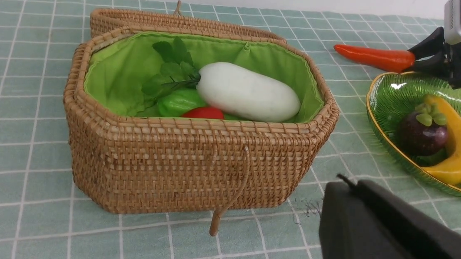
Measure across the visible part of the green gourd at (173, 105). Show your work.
Physical size ≈ 4.9 cm
Endpoints: (158, 111), (199, 95)
Size in pixels = √((199 - 158)² + (111 - 95)²) = 44 px
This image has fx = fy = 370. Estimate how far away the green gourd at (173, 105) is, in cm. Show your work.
Depth = focal length × physical size / size in pixels = 370 × 4.9 / 44 = 41.2 cm
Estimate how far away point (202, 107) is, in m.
0.41
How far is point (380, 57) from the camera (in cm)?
67.7
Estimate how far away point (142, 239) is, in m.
0.39
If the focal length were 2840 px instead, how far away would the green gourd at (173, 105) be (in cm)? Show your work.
Depth = focal length × physical size / size in pixels = 2840 × 4.9 / 44 = 316.3 cm
